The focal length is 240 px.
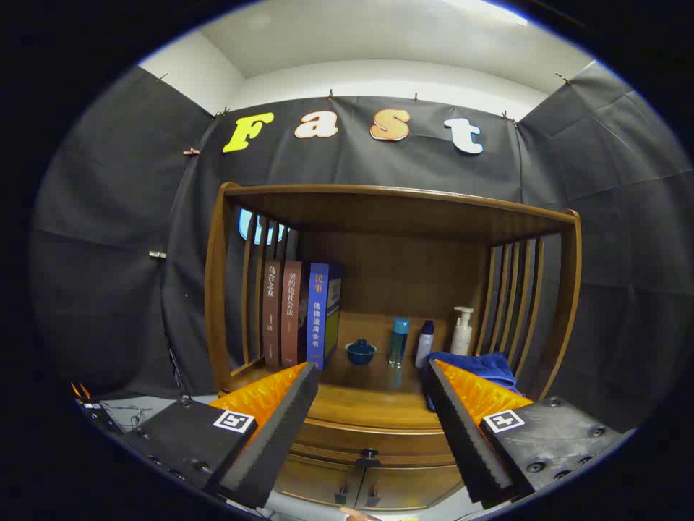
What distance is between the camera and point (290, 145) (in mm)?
1045

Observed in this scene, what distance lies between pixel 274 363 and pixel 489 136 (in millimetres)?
1376

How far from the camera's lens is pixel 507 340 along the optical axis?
0.394 meters

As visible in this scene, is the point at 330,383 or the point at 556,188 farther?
the point at 556,188

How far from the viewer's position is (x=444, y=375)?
0.106 meters

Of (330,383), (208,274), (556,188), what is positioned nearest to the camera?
(208,274)

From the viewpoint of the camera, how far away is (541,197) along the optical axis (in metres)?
0.791

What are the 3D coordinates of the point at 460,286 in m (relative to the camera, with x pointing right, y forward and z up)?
(0.313, 0.596, -0.082)

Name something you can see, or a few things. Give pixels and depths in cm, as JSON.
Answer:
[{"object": "small white bottle", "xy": [423, 344], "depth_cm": 51.0}, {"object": "small dark blue lidded bowl", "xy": [360, 352], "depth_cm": 50.7}, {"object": "drawer", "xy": [339, 437], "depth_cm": 26.2}, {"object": "white pump bottle", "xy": [462, 331], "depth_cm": 49.3}, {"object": "blue cloth", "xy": [473, 365], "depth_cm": 37.5}]

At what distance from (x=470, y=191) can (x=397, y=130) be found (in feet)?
1.568

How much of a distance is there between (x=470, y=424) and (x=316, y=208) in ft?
1.309

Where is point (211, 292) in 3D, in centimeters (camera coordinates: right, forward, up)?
(-20.7, 31.4, -5.2)

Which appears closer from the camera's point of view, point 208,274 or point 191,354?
point 208,274

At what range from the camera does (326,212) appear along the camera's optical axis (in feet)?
1.395

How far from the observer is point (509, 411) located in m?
0.054

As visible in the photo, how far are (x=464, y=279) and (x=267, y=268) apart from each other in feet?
1.661

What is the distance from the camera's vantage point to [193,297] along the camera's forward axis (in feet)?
3.472

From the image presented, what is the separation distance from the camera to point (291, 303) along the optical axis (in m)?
0.491
